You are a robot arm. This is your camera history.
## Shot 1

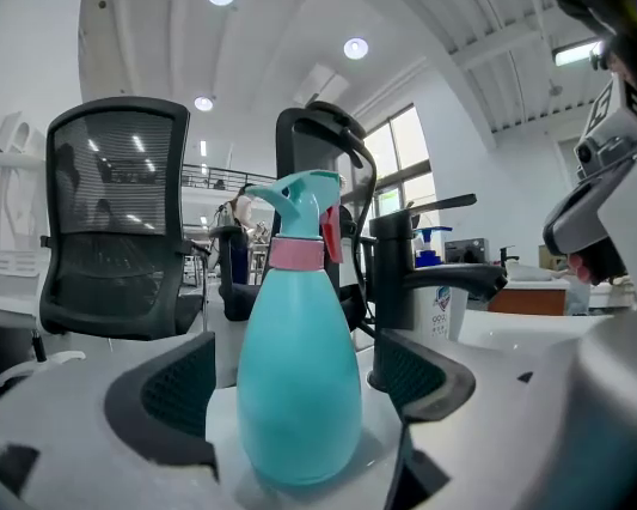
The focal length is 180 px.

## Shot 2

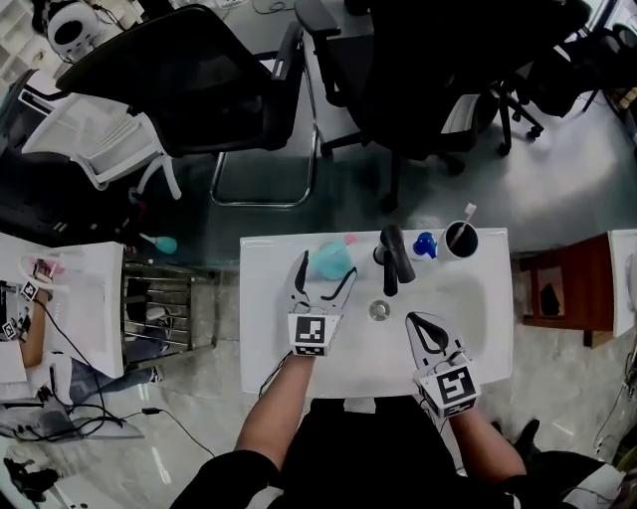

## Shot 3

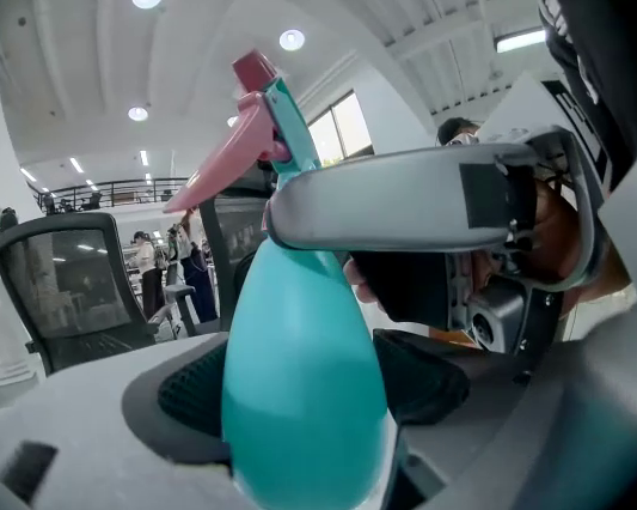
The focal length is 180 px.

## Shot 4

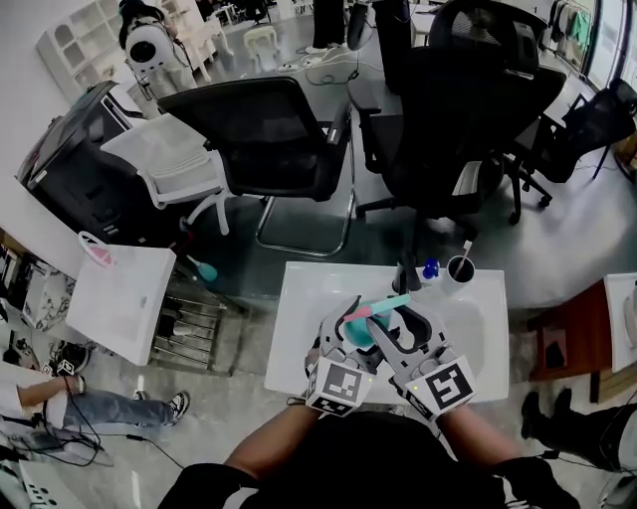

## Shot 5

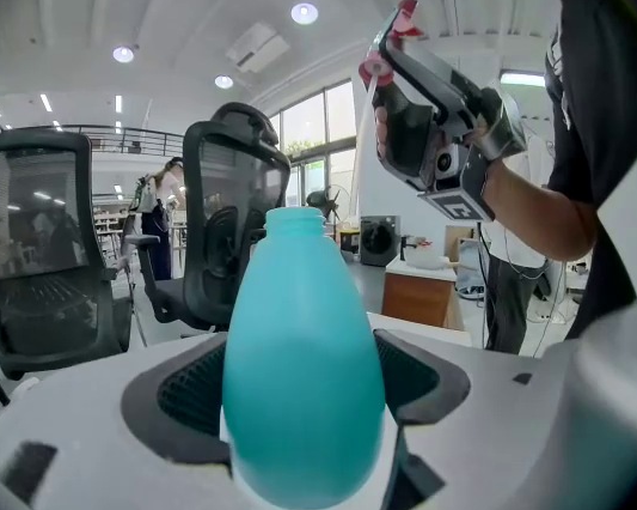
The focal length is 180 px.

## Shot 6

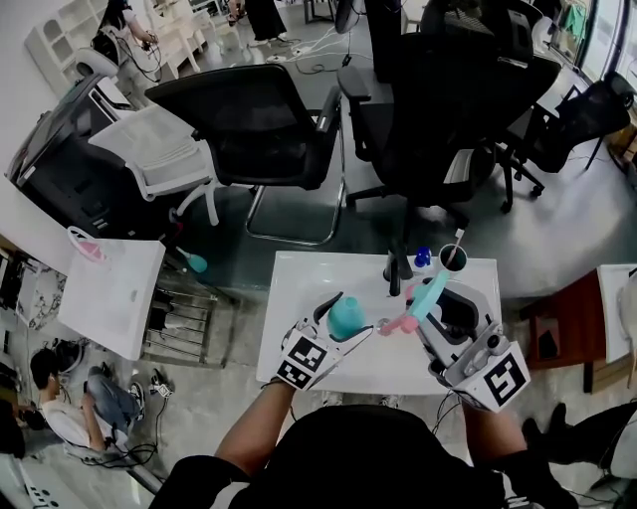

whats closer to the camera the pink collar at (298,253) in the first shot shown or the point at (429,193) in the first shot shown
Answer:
The pink collar at (298,253) in the first shot shown
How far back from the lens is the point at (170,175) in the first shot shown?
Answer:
0.32m
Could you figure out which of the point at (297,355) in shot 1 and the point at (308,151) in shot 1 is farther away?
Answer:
The point at (308,151) in shot 1
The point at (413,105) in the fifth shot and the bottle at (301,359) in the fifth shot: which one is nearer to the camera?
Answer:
The bottle at (301,359) in the fifth shot
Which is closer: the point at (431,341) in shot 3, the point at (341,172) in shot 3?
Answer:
The point at (341,172) in shot 3
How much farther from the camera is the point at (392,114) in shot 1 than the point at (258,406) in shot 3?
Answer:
3.73m
